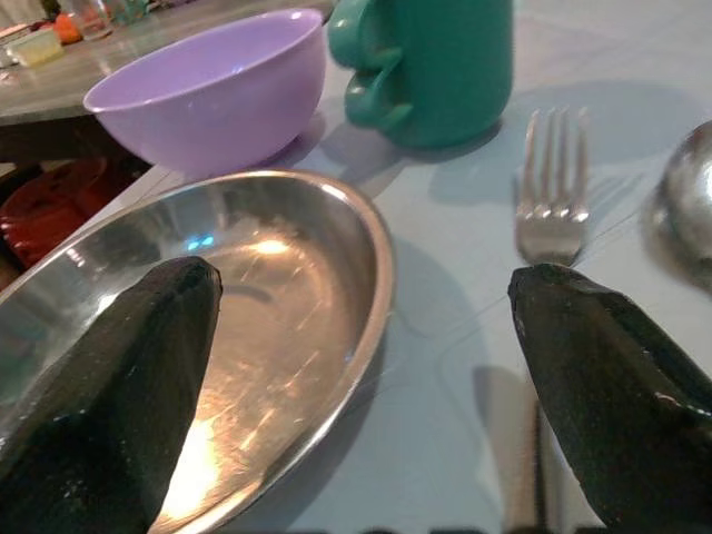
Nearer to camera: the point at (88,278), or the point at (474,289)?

point at (474,289)

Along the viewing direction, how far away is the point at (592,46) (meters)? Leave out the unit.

0.27

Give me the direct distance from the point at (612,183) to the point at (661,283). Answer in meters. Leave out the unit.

0.05

